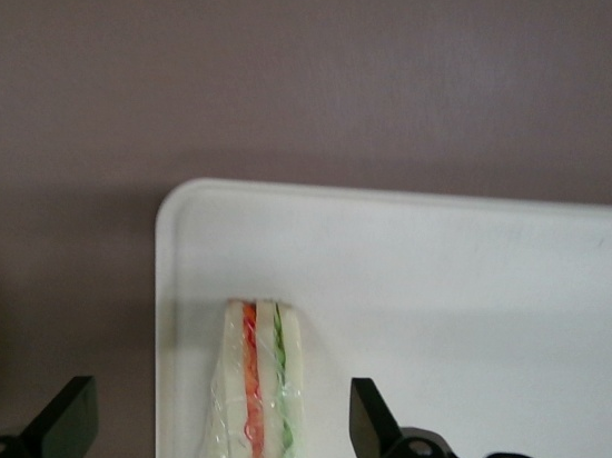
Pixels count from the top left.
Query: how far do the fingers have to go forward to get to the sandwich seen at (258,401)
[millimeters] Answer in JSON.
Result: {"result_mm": 84}
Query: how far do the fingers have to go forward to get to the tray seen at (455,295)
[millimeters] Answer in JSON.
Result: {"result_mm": 122}
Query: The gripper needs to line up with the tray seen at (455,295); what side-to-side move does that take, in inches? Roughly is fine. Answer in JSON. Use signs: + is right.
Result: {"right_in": 6}
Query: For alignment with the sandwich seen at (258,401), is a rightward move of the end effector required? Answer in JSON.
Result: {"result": true}
